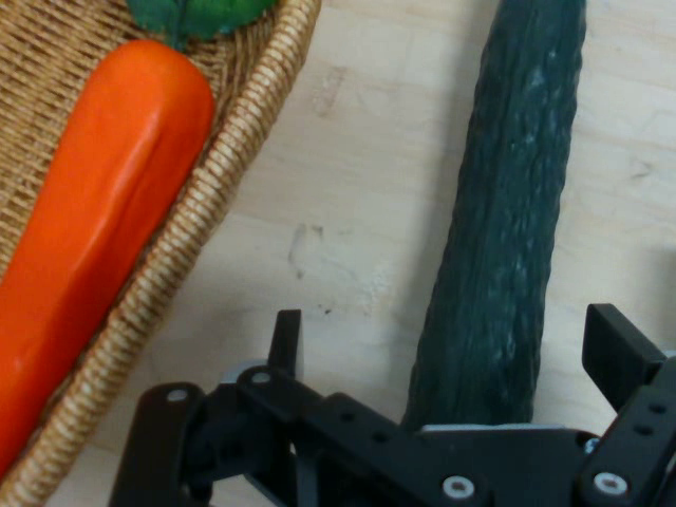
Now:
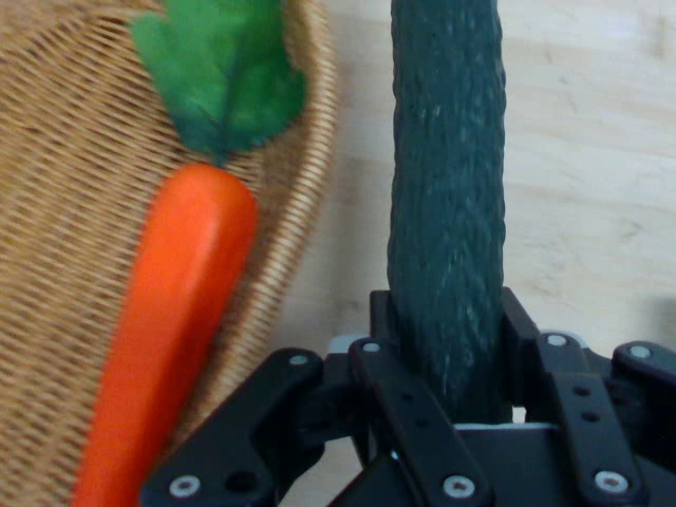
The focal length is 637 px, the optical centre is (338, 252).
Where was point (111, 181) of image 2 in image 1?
[48, 65]
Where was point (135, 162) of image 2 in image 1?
[78, 46]
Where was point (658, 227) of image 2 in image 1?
[672, 170]
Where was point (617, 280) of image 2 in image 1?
[621, 224]
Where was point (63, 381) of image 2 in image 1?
out of view
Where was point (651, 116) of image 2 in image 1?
[672, 49]
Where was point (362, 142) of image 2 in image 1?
[344, 47]
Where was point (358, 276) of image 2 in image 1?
[326, 197]
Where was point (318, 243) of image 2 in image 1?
[283, 157]
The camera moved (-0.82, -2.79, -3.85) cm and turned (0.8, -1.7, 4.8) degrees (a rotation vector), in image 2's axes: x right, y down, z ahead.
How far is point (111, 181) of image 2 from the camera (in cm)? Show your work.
In image 1: (48, 65)
Lens distortion: small
Corrected for the turn = (48, 65) rotated by (-0.8, 1.7, -4.8) degrees = (58, 101)
Disparity in y = 101 - 181 = -80 px
Pixels from centre = 101 - 252 = -151 px
Depth = (focal length × move down - pixels from centre × move ahead) / disparity = (637 × (-2.79) - (-151) × (-3.85)) / (-80) = (-1777.23 - 581.35) / (-80) = -2358.58 / (-80) = 29.5 cm
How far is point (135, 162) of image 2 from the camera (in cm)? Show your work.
In image 1: (78, 46)
Lens distortion: small
Corrected for the turn = (78, 46) rotated by (-0.8, 1.7, -4.8) degrees = (85, 79)
Disparity in y = 79 - 162 = -83 px
Pixels from centre = 79 - 252 = -173 px
Depth = (focal length × move down - pixels from centre × move ahead) / disparity = (637 × (-2.79) - (-173) × (-3.85)) / (-83) = (-1777.23 - 666.05) / (-83) = -2443.28 / (-83) = 29.4 cm
